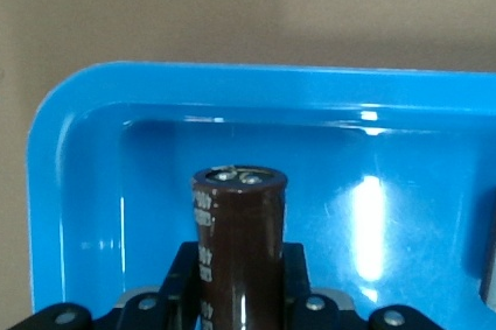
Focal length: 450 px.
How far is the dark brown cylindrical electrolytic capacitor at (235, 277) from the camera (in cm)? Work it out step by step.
Real size ≈ 2.5 cm
Edges: (200, 277), (284, 277)
Size in pixels = 284 - 200 = 84 px
Depth = focal length · real size / size in pixels = 450 · 2.5 / 84 = 13.4 cm
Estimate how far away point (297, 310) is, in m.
0.115
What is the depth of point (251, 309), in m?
0.128
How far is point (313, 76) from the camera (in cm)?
14.8
